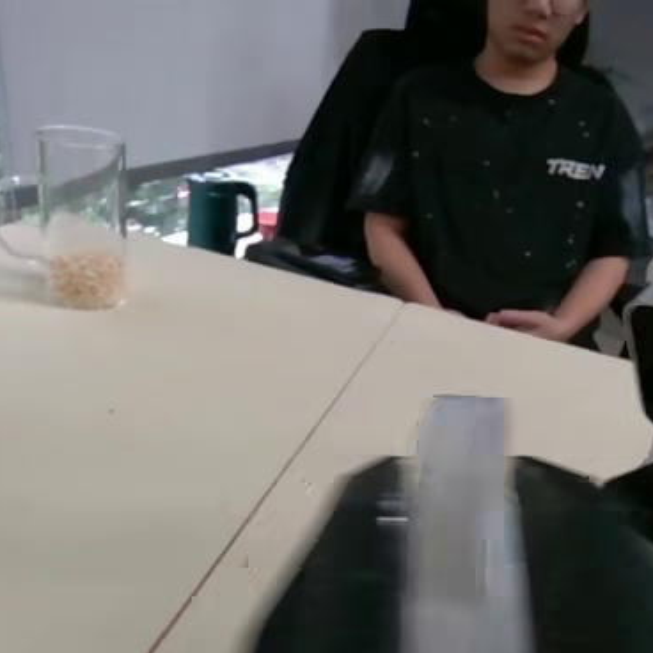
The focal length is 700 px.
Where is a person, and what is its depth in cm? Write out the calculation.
Position in the image: (508, 169)
Opposite edges: (378, 118), (644, 191)
Size in pixels = √((644 − 378)² + (191 − 118)²) = 276 px
True size ≈ 41.8 cm
Distance = focal length × true size ÷ size in pixels = 700 × 41.8 ÷ 276 = 106.0 cm
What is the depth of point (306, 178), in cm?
117.5
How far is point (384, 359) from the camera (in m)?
0.54
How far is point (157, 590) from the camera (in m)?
0.30
